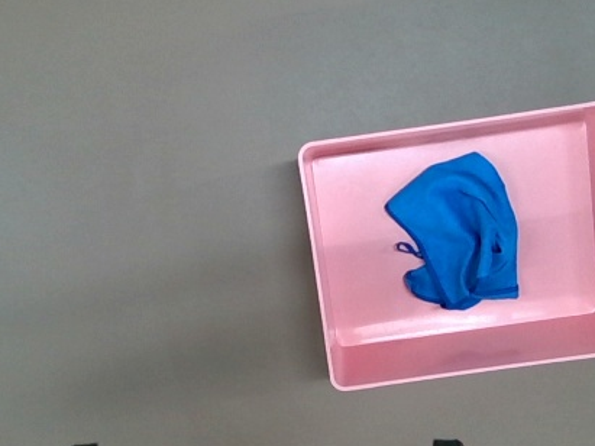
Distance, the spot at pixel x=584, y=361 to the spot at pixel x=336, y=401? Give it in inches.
around 11.3 inches
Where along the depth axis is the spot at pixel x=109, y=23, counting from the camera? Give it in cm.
around 60.2 centimetres
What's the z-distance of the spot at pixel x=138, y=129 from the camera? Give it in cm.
around 61.4 centimetres
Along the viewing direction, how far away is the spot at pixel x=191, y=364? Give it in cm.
around 64.3 centimetres
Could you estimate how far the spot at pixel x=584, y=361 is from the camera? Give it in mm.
around 625 millimetres
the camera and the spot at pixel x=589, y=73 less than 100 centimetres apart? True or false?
true
